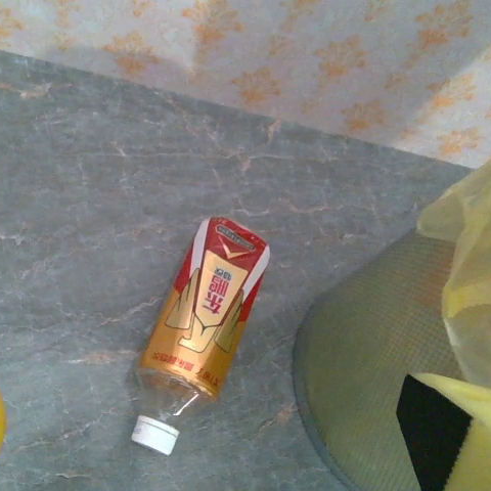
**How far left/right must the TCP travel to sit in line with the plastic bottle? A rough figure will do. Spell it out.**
left by nine millimetres

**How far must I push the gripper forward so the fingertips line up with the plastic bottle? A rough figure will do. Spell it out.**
one hundred forty-nine millimetres

